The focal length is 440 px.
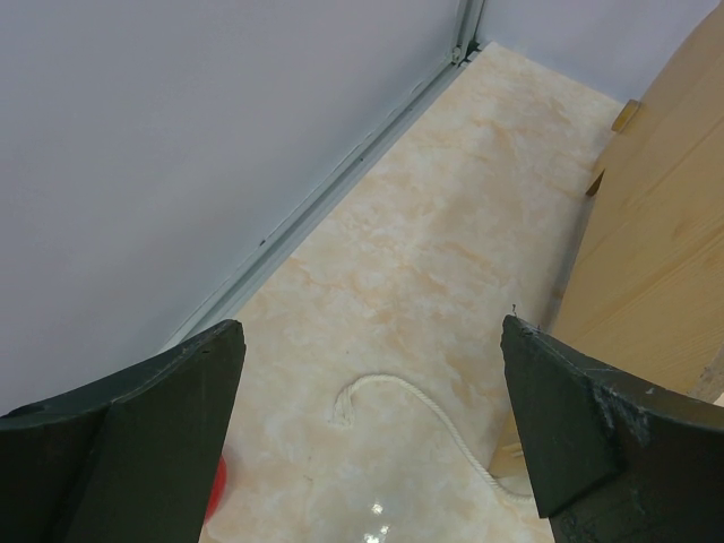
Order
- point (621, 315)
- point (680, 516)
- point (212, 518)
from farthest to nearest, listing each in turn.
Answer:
point (212, 518) → point (621, 315) → point (680, 516)

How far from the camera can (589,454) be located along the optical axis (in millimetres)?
87

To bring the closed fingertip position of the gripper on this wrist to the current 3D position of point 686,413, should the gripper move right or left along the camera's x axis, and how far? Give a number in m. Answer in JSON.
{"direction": "right", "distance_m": 0.050}

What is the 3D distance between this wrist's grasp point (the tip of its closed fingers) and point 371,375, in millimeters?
258

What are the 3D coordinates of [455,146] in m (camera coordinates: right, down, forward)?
(0.104, -0.150, 0.527)

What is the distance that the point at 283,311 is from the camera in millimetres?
422

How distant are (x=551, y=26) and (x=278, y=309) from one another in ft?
1.660

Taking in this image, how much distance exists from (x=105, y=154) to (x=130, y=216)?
57 mm

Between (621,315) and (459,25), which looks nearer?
(621,315)

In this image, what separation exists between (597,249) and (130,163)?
35.2 centimetres

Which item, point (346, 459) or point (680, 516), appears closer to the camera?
point (680, 516)

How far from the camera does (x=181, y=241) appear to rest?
0.386 m

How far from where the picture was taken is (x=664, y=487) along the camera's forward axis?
6.5 cm

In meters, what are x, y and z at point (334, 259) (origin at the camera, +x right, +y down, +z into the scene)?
(-0.034, -0.013, 0.450)

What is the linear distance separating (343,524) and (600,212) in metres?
0.345

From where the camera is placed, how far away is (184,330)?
0.454 meters

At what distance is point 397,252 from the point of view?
1.498 ft

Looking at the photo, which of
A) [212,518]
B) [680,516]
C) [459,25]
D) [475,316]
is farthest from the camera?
[459,25]

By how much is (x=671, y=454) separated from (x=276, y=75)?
377 mm

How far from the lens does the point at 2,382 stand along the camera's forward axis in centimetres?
30.6

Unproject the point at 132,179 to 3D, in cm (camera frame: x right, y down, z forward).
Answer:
(-16.2, -6.4, 30.2)

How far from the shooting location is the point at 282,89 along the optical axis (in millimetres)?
384

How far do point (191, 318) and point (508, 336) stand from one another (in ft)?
1.291

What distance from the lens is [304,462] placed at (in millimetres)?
362

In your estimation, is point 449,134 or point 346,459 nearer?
point 346,459

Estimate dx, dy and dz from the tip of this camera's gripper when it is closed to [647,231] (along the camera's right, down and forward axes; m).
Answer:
(0.171, -0.044, 0.120)

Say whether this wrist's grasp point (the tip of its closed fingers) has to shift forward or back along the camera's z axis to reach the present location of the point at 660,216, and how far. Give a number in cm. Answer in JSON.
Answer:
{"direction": "forward", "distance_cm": 11.1}
